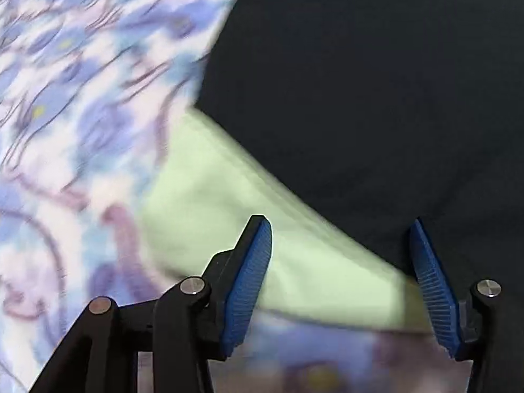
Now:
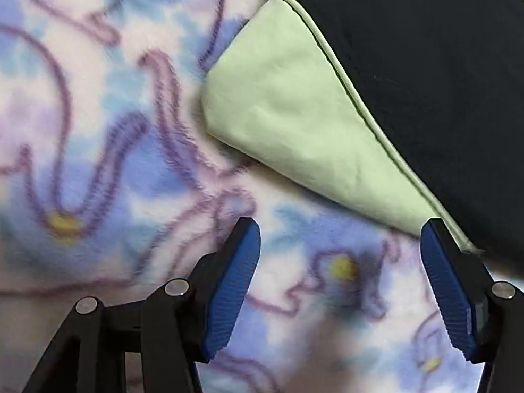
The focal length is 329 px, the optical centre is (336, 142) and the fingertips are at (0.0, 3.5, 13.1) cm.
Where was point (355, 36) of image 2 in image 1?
[280, 130]
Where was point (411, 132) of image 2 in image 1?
[372, 211]
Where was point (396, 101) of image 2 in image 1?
[346, 181]
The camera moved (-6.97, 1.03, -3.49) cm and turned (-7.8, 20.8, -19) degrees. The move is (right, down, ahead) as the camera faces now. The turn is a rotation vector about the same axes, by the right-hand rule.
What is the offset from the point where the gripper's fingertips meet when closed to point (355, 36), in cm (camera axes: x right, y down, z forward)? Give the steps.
Match in image 1: (280, 130)
Lens distortion: small
Corrected for the turn = (280, 130) rotated by (7.8, -20.8, 19) degrees = (159, 38)
Shift in x = 159 − 355 = -196 px
Pixels from centre = 159 − 336 = -177 px
Depth = (focal length × move right − pixels from centre × move ahead) ÷ shift = (329 × (-6.97) − (-177) × (-3.49)) ÷ (-196) = (-2293.13 − 617.73) ÷ (-196) = -2910.86 ÷ (-196) = 14.9 cm
Right of the camera ≈ 0.9 cm
Down from the camera ≈ -5.0 cm
From the fingertips = (right, down, depth) − fingertips = (0.9, -5.0, 14.9) − (0.0, 3.5, 13.1) = (0.9, -8.5, 1.8) cm
Would closing now pinch that exact spot? no
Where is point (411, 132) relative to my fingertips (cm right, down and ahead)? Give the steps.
Match in image 1: (372, 211)
Lens distortion: small
Corrected for the turn = (372, 211) rotated by (7.8, -20.8, 19) degrees = (235, 155)
Shift in x = 235 − 411 = -176 px
Pixels from centre = 235 − 336 = -101 px
Depth = (focal length × move right − pixels from centre × move ahead) ÷ shift = (329 × (-6.97) − (-101) × (-3.49)) ÷ (-176) = (-2293.13 − 352.49) ÷ (-176) = -2645.62 ÷ (-176) = 15.0 cm
Right of the camera = (x − centre x) × depth ÷ focal length = (411 − 336) × 15.0 ÷ 329 = 3.4 cm
Down from the camera = (y − centre y) × depth ÷ focal length = (132 − 142) × 15.0 ÷ 329 = -0.5 cm
From the fingertips = (right, down, depth) − fingertips = (3.4, -0.5, 15.0) − (0.0, 3.5, 13.1) = (3.4, -4.0, 1.9) cm
Would closing now pinch that exact spot? no
